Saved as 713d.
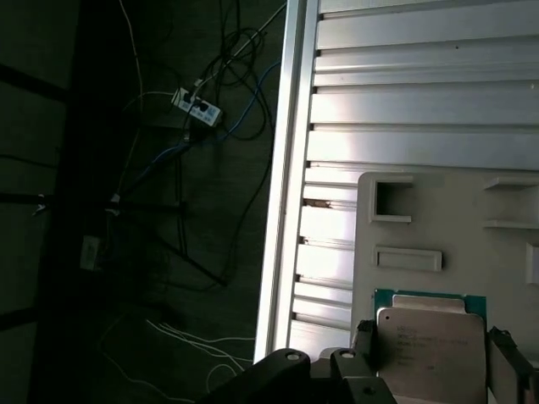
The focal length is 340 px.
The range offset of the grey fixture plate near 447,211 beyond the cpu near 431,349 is 126 millimeters.
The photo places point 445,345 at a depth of 142 millimeters.
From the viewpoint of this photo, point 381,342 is 153 millimeters away.
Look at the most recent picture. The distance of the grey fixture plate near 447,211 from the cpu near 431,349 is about 156 millimeters.
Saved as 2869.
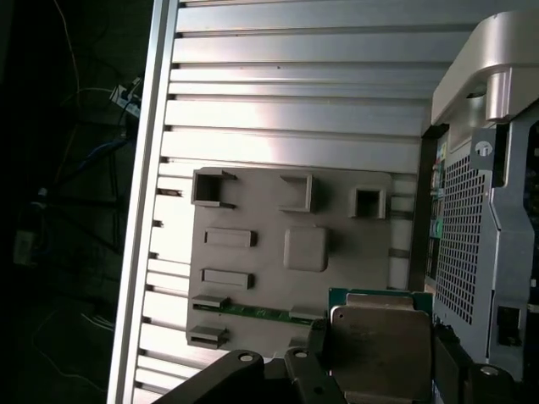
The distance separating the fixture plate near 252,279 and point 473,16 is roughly 312 millimeters.
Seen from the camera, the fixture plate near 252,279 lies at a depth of 327 millimeters.
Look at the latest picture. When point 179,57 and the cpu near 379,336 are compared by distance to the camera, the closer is the cpu near 379,336.
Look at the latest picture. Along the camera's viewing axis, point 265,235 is 329 millimeters out.
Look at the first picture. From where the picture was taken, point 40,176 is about 1283 millimeters away.
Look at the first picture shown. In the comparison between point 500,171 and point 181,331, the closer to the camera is point 500,171.
